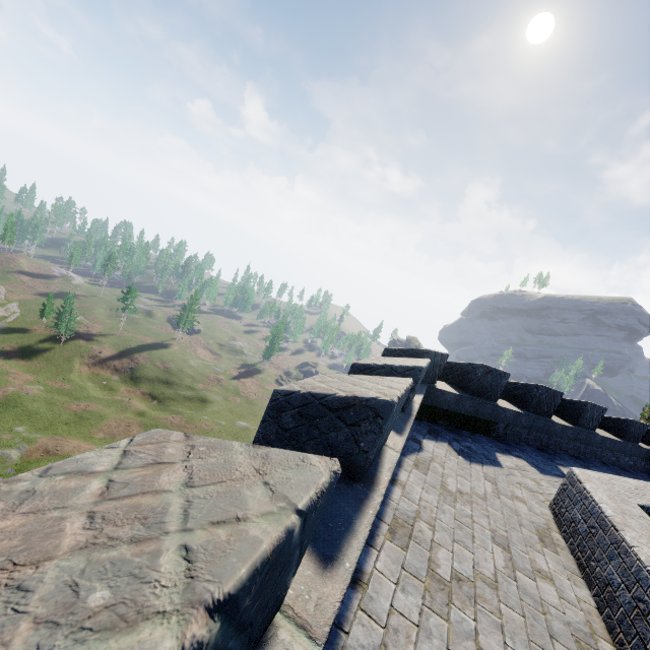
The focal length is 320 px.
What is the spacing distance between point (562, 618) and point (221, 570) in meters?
5.35

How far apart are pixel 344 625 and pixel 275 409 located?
6.56 ft

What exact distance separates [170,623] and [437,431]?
9146 millimetres

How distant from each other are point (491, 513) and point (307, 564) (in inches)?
202

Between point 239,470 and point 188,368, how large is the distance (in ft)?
255

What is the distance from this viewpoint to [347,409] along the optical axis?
10.5ft

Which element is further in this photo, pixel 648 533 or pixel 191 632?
pixel 648 533

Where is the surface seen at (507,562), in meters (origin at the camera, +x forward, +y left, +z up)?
(4.68, -2.62, -3.41)

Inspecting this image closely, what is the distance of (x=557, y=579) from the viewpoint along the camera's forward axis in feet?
15.4

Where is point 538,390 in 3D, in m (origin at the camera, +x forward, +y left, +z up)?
(11.09, -7.30, -2.24)

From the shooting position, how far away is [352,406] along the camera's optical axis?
3.19 meters

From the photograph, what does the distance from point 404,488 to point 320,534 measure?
3646 mm

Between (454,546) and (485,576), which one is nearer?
(485,576)

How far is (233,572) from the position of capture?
35.0 inches

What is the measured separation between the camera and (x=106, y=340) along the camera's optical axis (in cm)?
6869

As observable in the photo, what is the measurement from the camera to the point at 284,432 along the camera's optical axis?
347 centimetres

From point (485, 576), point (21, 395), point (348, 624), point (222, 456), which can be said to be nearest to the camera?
point (222, 456)

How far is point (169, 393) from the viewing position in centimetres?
6219

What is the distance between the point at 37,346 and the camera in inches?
2254

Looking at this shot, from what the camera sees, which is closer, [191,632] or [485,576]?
[191,632]

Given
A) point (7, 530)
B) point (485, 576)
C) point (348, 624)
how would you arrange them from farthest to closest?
point (485, 576) > point (348, 624) > point (7, 530)

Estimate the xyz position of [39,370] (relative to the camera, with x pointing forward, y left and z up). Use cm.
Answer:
(5322, 4682, -740)

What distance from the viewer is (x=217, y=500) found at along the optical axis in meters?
1.26
